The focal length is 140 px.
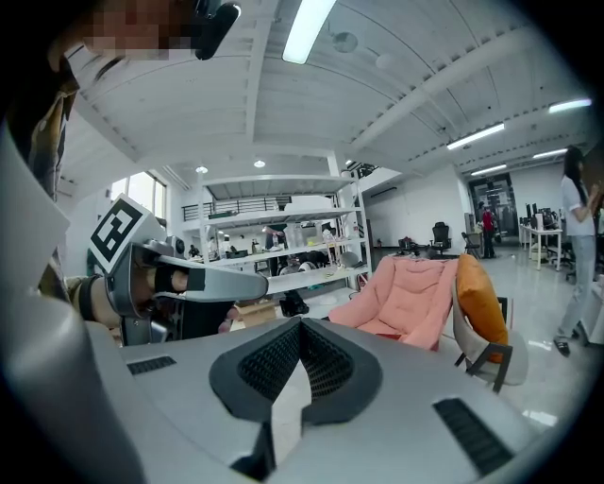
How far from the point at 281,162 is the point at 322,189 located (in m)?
2.097

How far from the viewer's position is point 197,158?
1.751 meters

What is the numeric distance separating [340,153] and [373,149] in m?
1.119

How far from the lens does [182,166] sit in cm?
314.3

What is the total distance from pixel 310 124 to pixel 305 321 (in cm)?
266.7

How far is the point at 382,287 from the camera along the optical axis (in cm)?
99.6

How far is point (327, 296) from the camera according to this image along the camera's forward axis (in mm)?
2159

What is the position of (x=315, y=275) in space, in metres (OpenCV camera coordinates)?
(0.173, 0.402, 1.868)

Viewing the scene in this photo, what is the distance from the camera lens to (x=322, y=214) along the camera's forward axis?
1.809 m

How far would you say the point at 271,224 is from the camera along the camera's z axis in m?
2.062

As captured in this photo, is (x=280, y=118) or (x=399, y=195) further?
(x=399, y=195)

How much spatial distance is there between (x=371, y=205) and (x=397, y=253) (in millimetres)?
2952

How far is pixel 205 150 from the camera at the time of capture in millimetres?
1728

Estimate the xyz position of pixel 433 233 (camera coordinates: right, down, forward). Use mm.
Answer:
(4055, -352, 3500)

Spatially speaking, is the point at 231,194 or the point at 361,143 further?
the point at 361,143

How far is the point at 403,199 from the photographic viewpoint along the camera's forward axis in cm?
438.7

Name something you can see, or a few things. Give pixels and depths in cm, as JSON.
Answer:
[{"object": "armchair", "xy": [410, 296], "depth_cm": 82.8}]

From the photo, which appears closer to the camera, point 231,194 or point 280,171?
point 231,194
